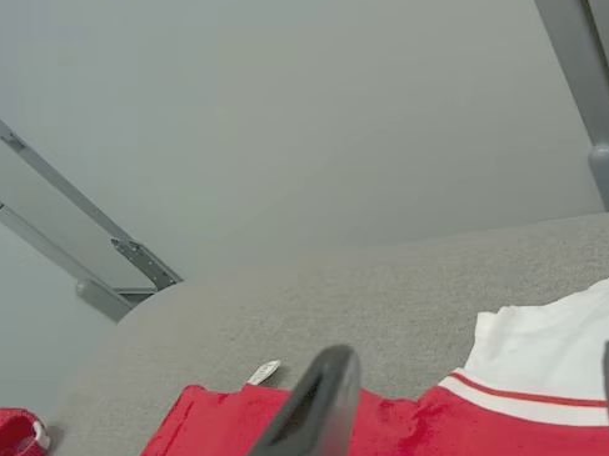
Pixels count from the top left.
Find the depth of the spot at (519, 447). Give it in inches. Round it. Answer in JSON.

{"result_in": 11}

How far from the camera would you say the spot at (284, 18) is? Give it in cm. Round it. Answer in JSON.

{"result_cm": 78}

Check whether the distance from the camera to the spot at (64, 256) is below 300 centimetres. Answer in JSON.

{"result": true}

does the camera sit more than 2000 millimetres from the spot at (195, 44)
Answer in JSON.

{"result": false}

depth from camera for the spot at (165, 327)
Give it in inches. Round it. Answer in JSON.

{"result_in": 27}

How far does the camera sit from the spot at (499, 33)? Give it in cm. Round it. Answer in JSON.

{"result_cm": 64}

